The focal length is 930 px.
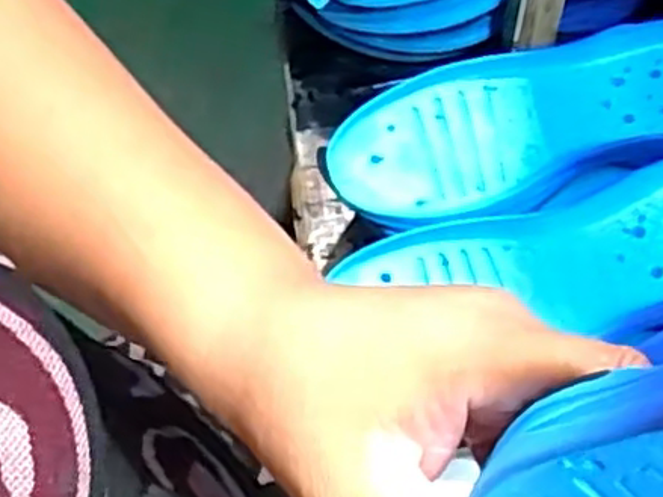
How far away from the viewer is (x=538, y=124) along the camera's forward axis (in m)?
0.51

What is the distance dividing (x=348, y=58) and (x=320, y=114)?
0.05m

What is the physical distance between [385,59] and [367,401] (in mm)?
408

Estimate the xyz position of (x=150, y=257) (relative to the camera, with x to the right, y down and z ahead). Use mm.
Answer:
(-53, 3, 276)

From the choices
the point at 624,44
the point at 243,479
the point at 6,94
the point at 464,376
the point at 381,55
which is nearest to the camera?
the point at 464,376

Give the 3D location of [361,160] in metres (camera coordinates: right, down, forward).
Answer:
(0.017, -0.048, 0.504)

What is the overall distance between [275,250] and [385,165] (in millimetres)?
233

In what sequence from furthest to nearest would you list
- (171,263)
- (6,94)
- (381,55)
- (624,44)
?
(381,55) > (624,44) > (6,94) > (171,263)

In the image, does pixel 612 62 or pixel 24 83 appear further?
pixel 612 62

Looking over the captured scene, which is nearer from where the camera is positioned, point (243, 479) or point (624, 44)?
point (243, 479)

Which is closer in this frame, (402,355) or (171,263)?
(402,355)

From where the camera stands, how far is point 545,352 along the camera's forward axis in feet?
0.71

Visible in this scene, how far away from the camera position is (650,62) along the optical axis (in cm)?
49.4

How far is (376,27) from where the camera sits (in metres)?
0.56

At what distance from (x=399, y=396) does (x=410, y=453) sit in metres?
0.02

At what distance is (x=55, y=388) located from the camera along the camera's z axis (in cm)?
21.4

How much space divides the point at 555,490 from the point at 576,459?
1.4cm

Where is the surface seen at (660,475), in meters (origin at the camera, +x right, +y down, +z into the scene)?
(0.068, 0.047, 0.189)

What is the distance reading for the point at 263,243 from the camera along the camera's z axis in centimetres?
28.3

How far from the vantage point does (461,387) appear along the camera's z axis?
0.728ft

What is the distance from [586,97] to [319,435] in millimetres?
331

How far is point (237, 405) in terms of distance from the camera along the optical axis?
0.25 metres

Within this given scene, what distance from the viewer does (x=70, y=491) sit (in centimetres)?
20.7
